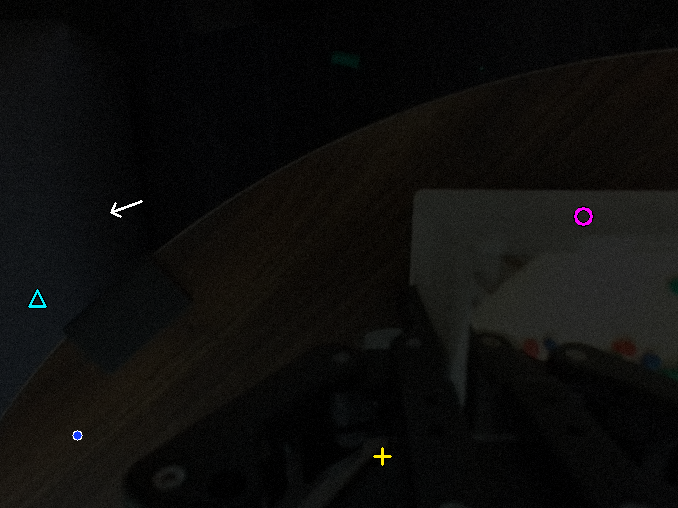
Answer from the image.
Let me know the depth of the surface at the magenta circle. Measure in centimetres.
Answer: 14.2 centimeters
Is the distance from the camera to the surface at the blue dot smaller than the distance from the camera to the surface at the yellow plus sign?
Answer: no
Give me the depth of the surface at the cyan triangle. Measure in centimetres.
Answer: 86.0 centimeters
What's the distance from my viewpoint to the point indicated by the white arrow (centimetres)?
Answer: 94.1 centimeters
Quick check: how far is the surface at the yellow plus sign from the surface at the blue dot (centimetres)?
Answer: 20.6 centimeters
